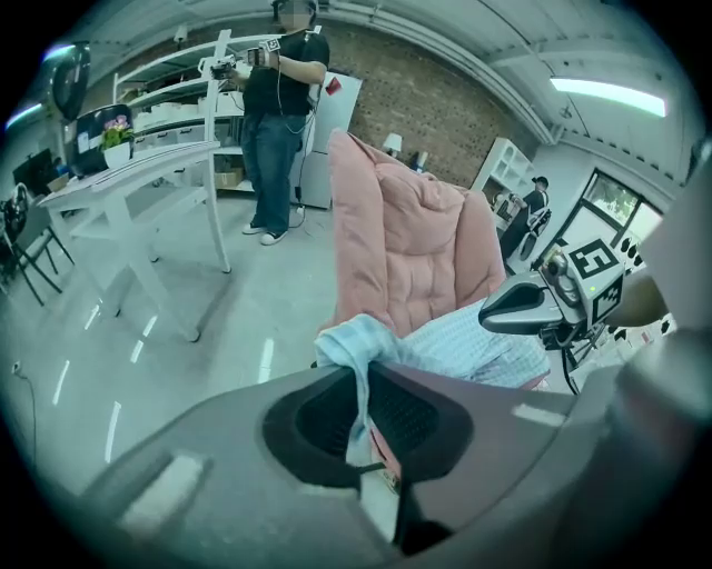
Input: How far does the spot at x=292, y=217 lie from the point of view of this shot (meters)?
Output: ~1.673 meters.
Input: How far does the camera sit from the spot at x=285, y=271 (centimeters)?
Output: ~112.3 centimeters.
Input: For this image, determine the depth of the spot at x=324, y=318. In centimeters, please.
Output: ~95.4 centimeters.
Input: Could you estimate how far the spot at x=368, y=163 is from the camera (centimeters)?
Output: ~28.3 centimeters.
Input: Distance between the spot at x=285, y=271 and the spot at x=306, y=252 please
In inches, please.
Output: ~10.9 inches.
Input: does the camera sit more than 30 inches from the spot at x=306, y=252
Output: Yep.
